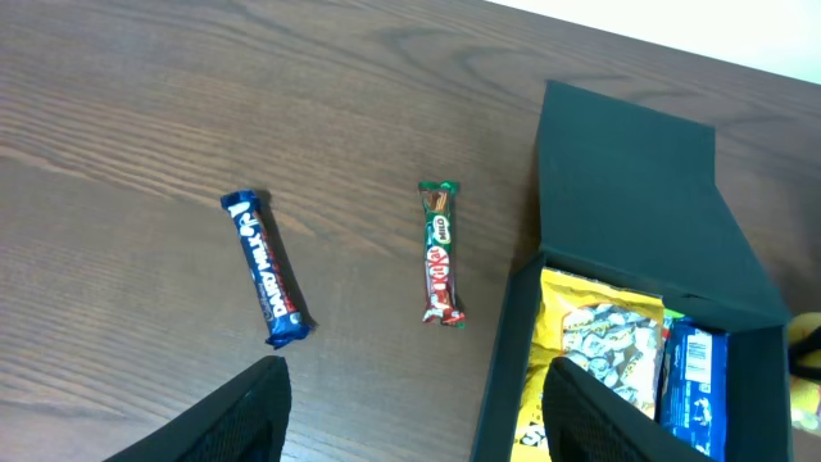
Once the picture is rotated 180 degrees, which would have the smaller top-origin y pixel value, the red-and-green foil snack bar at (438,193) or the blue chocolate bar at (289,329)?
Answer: the blue chocolate bar
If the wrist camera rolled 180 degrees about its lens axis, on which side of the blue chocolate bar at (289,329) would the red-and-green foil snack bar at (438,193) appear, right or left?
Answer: left
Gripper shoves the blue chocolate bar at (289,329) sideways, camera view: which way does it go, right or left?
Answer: left
